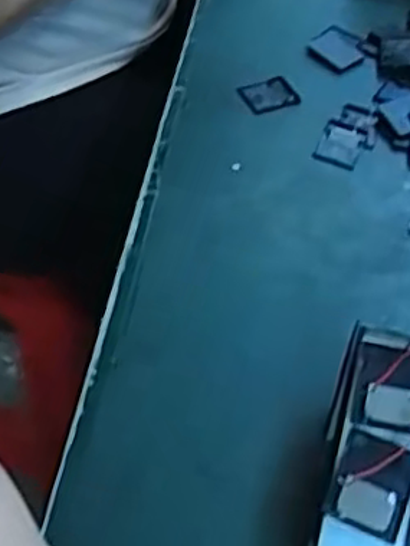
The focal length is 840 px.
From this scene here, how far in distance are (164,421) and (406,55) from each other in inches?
11.30

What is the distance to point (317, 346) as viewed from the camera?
0.384 m

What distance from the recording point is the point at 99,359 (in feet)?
1.207

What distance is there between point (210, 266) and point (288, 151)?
93mm

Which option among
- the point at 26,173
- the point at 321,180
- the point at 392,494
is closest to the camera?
the point at 392,494

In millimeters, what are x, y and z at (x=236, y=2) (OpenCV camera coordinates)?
(22, -184, 557)

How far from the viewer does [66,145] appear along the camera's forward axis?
685 millimetres

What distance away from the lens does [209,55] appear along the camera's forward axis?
51.2cm

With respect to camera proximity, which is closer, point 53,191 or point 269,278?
point 269,278

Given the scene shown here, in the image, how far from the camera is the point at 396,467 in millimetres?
283

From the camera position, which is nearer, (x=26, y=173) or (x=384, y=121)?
(x=384, y=121)

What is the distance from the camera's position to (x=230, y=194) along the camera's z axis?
436mm

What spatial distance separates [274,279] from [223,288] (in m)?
0.026

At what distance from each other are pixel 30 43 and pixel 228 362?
388mm

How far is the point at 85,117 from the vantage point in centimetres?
68.1

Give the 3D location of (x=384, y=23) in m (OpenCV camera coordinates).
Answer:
(0.119, -0.164, 0.540)

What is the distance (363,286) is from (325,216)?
0.047 metres

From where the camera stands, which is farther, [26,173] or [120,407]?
[26,173]

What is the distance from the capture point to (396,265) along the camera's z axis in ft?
1.361

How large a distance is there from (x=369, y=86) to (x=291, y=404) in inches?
8.86

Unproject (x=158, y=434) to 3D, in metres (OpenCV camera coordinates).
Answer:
(-0.019, 0.066, 0.356)

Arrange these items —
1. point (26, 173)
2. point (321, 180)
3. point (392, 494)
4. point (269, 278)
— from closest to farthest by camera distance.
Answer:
1. point (392, 494)
2. point (269, 278)
3. point (321, 180)
4. point (26, 173)

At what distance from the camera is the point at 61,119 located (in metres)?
0.680
